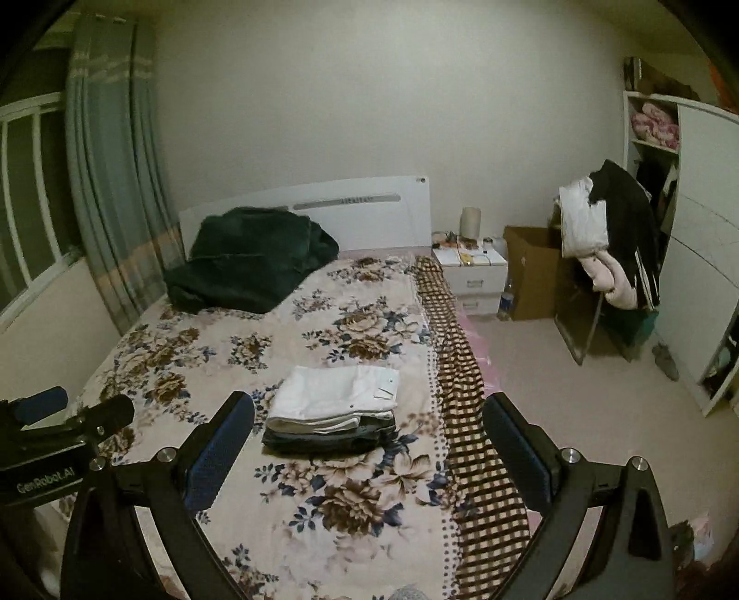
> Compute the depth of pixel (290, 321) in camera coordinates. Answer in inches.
~45.3 in.
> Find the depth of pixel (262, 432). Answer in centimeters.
~69.7 cm.
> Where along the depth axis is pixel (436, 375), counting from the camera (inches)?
~32.9 in.
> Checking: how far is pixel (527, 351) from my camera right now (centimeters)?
~154.5 cm.
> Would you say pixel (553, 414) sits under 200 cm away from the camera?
Yes.
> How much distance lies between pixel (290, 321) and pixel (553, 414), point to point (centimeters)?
~136.2 cm.
